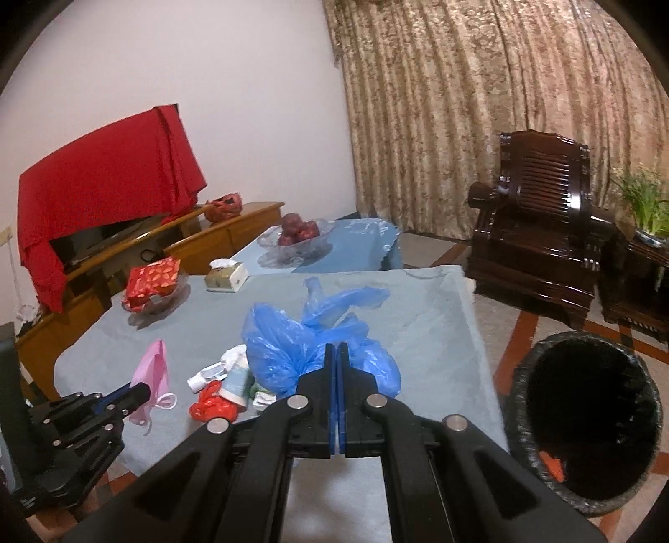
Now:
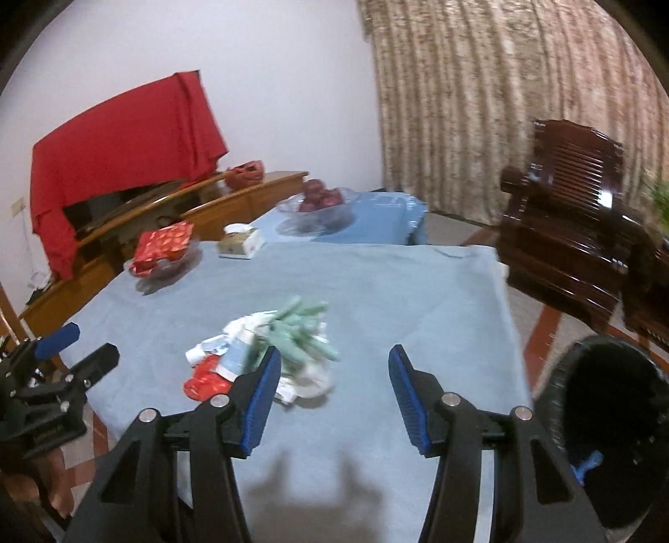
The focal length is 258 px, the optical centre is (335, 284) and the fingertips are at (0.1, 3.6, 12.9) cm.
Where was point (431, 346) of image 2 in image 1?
[405, 360]
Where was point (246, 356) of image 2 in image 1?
[245, 380]
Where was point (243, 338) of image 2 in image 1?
[242, 364]
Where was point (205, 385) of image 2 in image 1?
[210, 407]
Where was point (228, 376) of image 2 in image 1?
[231, 397]
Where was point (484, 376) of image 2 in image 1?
[454, 383]
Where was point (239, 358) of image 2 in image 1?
[240, 382]
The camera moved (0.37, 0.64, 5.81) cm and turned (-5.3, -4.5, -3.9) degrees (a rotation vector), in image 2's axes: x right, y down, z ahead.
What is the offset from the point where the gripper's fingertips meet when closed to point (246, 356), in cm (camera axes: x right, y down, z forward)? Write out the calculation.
In image 1: (245, 380)
Lens distortion: too large to triangulate
Estimated depth ≈ 31.2 cm
Right of the camera ≈ -11.6 cm
Down from the camera ≈ 9.3 cm
From the fingertips = (right, down, depth) − fingertips = (-11.6, 9.3, 31.2) − (0.1, 3.6, 12.9) = (-11.7, 5.7, 18.3) cm
Would closing now pinch that exact spot? no
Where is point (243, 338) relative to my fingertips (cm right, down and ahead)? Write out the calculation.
In image 1: (242, 364)
Lens distortion: too large to triangulate
Estimated depth ≈ 31.8 cm
Right of the camera ≈ -12.0 cm
Down from the camera ≈ 7.0 cm
From the fingertips = (right, down, depth) − fingertips = (-12.0, 7.0, 31.8) − (0.1, 3.6, 12.9) = (-12.1, 3.4, 18.9) cm
Would closing now pinch that exact spot? no
